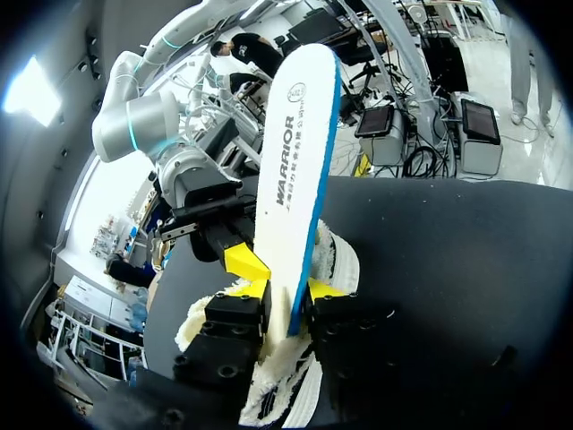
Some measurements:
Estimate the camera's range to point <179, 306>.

About 34.0 cm

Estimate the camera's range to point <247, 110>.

About 178.7 cm

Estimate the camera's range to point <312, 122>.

About 8.8 cm

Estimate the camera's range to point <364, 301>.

About 7.8 cm

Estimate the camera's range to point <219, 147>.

About 120.5 cm

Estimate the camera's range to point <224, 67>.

About 331.3 cm

